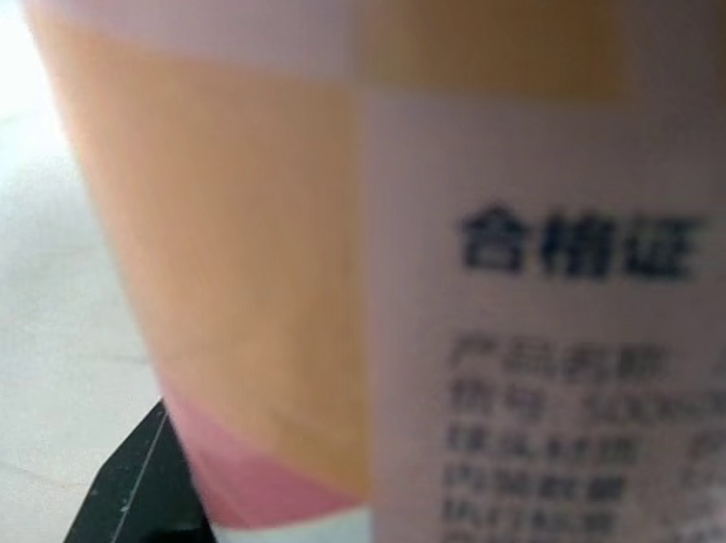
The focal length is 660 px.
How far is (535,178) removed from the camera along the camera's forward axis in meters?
0.048

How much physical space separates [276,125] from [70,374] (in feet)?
0.321

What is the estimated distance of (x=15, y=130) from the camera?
207 millimetres

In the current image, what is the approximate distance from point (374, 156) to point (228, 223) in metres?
0.014

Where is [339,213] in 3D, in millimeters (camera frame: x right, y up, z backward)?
(-2, 5, -51)

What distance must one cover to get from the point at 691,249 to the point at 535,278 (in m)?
0.012

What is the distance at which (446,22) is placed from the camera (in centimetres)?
4.5

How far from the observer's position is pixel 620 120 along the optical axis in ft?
0.150

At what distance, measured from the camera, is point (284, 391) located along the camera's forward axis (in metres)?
0.059

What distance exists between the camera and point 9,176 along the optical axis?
0.616 feet

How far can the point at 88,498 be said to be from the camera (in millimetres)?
66

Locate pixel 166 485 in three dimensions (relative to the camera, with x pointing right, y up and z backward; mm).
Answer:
(-19, -21, -67)

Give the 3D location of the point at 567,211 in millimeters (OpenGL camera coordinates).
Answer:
(15, 5, -48)

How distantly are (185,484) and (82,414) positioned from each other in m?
0.064

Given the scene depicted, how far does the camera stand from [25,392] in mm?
126

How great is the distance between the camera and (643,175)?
0.155ft
